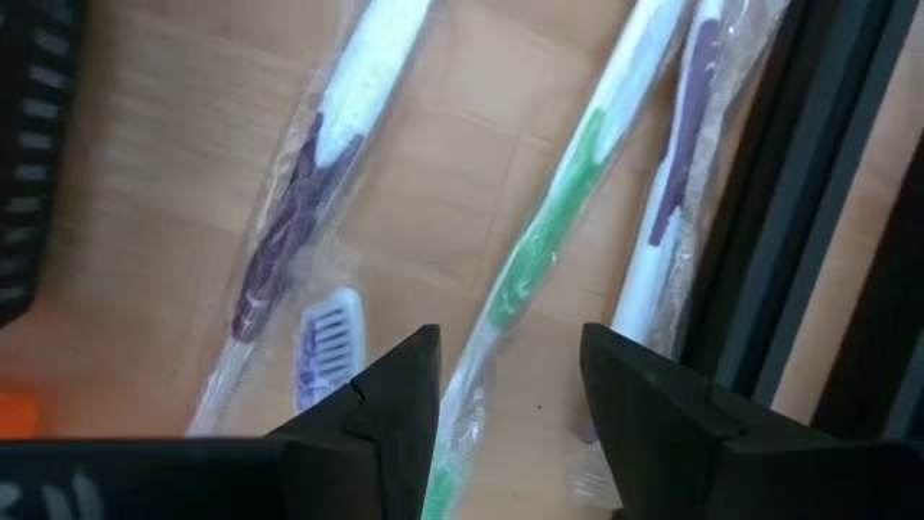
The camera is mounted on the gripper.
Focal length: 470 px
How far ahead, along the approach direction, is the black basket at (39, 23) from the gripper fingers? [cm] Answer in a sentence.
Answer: To be level with the black basket at (39, 23), the gripper must still advance 0.5 cm.
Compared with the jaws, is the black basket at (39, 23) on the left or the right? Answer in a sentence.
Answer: Aligning the TCP with the black basket at (39, 23) requires a shift to the left.
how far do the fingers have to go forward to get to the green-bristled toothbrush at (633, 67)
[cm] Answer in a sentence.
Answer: The green-bristled toothbrush at (633, 67) lies ahead of the gripper tips, along the gripper axis, by 3.4 cm.
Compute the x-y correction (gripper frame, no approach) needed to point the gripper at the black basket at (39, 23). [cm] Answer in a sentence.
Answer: The sideways and vertical offset from the gripper's axis to the black basket at (39, 23) is 9.4 cm left and 6.7 cm up.
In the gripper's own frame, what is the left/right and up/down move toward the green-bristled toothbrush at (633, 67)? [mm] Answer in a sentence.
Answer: To center the green-bristled toothbrush at (633, 67) on the tool axis, the gripper moves 33 mm right and 61 mm up.
